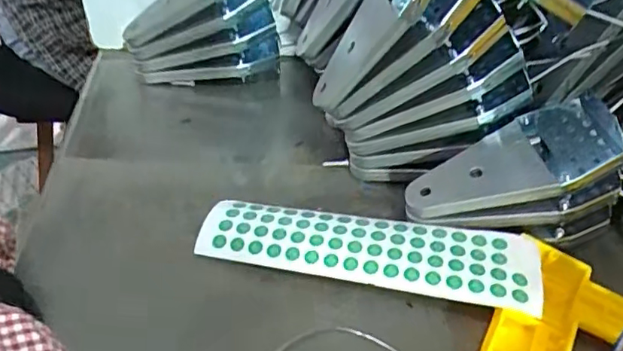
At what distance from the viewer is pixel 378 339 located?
33.9 cm

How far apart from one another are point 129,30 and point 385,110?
25.4 cm

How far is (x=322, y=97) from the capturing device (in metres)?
0.422

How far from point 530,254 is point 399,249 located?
83 millimetres

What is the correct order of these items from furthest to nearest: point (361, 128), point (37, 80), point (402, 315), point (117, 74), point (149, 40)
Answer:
point (37, 80), point (117, 74), point (149, 40), point (361, 128), point (402, 315)

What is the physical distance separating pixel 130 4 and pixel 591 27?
34.6cm

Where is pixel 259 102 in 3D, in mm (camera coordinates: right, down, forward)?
(-51, -71, 554)

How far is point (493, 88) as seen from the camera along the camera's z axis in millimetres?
400

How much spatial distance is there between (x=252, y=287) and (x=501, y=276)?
0.159m

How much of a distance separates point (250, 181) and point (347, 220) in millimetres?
93

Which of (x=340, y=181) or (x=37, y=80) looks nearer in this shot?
(x=340, y=181)

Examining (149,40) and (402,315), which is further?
(149,40)

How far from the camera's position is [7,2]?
0.917 m

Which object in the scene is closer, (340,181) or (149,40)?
(340,181)

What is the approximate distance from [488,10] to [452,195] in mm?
126

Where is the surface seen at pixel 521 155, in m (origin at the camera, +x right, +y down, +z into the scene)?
(0.145, -0.014, 0.389)

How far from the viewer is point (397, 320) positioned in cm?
34.9

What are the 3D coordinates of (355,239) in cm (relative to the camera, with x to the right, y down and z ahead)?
(2.9, 4.3, 37.6)

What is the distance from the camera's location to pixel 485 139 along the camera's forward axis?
1.333 feet

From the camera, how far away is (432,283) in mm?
351

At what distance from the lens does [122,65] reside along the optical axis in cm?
56.6

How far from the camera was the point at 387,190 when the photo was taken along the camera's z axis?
449mm

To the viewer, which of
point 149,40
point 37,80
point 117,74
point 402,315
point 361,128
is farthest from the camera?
point 37,80
